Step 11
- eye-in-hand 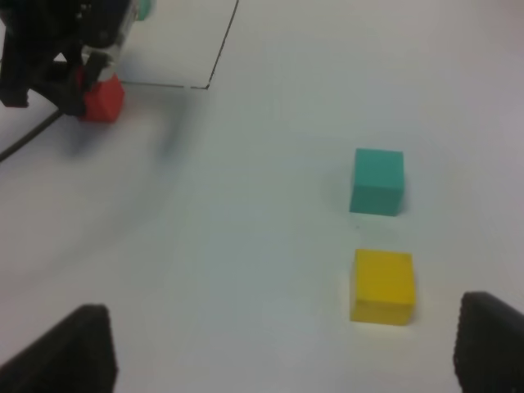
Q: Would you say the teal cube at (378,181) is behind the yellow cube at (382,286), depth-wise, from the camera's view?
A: yes
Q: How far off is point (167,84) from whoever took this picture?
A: 21.3 inches
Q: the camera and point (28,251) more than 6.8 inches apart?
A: yes
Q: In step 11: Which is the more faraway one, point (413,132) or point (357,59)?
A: point (357,59)
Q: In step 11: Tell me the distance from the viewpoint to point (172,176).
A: 18.1 inches
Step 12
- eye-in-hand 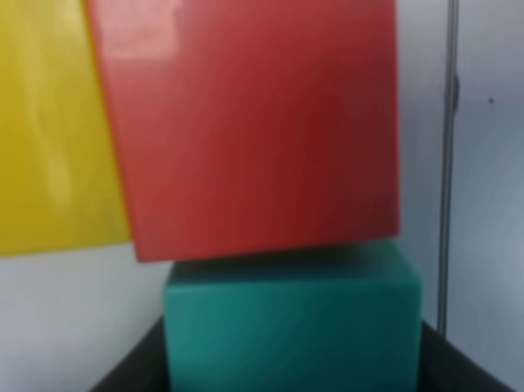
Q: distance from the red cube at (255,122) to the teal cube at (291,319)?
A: 1.4 inches
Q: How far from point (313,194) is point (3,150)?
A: 2.4 inches
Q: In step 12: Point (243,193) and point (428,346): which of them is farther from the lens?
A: point (428,346)
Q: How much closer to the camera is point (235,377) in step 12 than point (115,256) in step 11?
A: 12.5 inches
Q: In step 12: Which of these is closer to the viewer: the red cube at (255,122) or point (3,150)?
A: the red cube at (255,122)
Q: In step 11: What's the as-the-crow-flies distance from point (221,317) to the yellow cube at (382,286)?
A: 4.7 inches
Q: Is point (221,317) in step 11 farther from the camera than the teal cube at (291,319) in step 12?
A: yes
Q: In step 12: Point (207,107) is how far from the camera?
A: 3.0 inches
